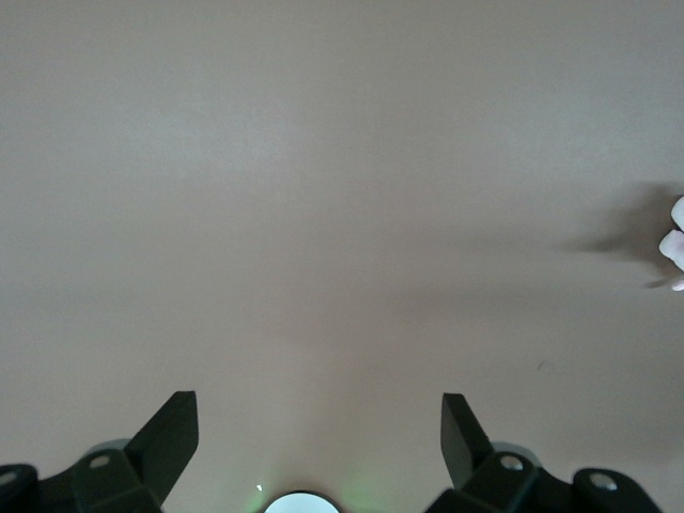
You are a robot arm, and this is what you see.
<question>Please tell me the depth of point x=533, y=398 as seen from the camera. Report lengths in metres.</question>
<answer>0.672</answer>
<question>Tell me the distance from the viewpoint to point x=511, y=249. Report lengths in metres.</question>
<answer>0.626</answer>
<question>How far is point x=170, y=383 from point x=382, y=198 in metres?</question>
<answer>0.455</answer>
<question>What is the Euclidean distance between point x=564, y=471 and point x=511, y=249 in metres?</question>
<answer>0.400</answer>
